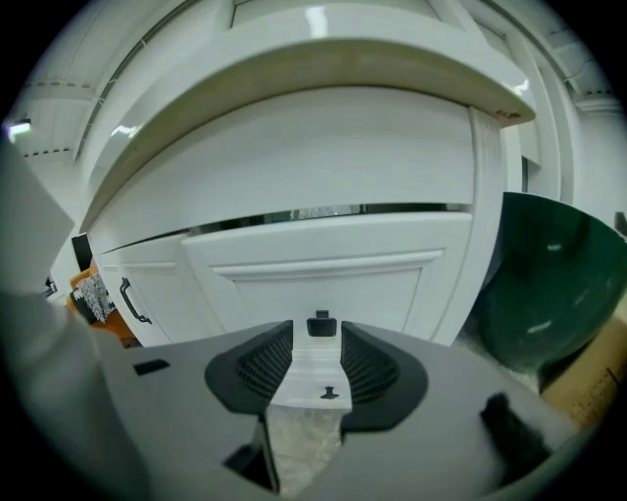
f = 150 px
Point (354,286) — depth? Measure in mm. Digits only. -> 127
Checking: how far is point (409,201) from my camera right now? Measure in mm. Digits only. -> 99
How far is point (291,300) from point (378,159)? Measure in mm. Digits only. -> 142
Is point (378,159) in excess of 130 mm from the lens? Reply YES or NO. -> NO
